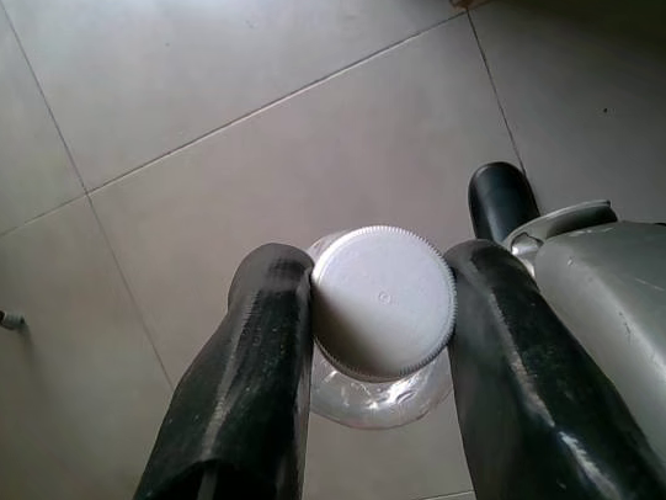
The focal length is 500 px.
<question>Which has the larger distance to the camera, the spot at pixel (461,113) or the white-capped bottle at pixel (383,303)?</question>
<answer>The spot at pixel (461,113).</answer>
<question>What's the camera's distance to the spot at pixel (303,80)?</question>
<answer>0.62 meters.</answer>
<question>farther from camera: the spot at pixel (374,202) or the spot at pixel (481,245)?</question>
<answer>The spot at pixel (374,202).</answer>
<question>How far does the spot at pixel (171,83) lie from the point of view of this shot?</question>
<answer>0.66 meters.</answer>
<question>What is the depth value of the spot at pixel (241,127)?</question>
<answer>0.65 meters.</answer>
